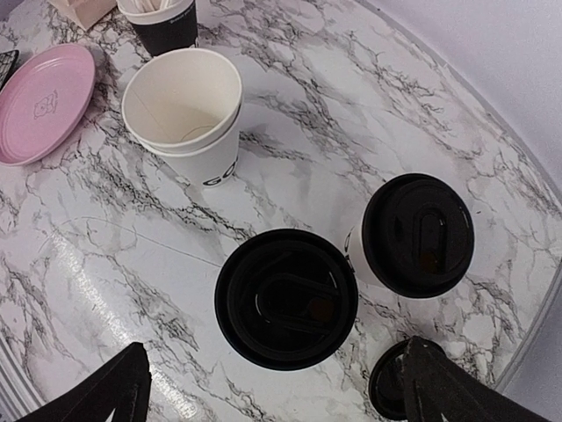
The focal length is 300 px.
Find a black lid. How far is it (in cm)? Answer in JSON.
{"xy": [285, 294], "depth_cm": 17.0}
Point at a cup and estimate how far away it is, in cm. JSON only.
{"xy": [167, 30], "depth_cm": 27.3}
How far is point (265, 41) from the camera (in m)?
0.365
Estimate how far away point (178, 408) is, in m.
0.250
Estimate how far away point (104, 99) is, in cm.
33.5
